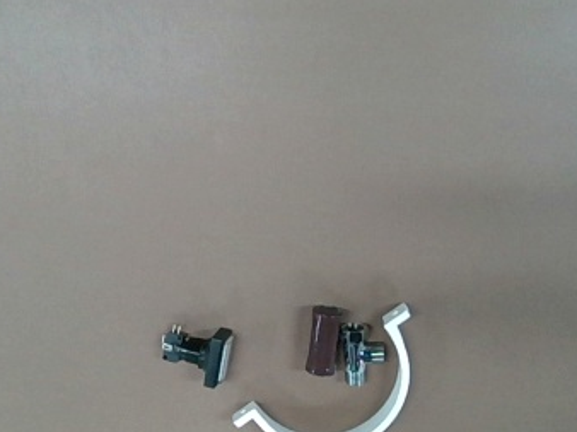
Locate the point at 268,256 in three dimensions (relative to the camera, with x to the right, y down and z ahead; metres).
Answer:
(-0.019, 0.039, 0.621)

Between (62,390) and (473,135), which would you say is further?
(62,390)

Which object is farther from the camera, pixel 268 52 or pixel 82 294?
pixel 82 294

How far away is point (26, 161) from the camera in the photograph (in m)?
0.607

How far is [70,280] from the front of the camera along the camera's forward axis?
0.626 metres

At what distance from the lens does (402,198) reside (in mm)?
612

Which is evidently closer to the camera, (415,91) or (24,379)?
(415,91)

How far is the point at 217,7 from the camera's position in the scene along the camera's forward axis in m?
0.584

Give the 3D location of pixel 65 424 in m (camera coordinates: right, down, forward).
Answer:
(-0.226, 0.211, 0.651)

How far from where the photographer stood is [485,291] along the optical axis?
62.6 cm

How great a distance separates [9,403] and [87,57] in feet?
1.154

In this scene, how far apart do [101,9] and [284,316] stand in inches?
12.78

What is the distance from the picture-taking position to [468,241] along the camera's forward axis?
2.028 feet

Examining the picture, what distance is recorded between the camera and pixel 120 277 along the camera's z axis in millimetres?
625

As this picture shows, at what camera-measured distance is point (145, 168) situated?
0.607m

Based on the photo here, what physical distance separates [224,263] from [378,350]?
0.166 metres

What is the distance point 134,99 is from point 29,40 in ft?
0.348

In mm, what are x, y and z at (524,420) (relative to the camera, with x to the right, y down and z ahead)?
(232, 202, 648)

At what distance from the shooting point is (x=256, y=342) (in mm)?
635

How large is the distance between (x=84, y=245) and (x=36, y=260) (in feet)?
0.164

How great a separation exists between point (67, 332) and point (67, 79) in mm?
241
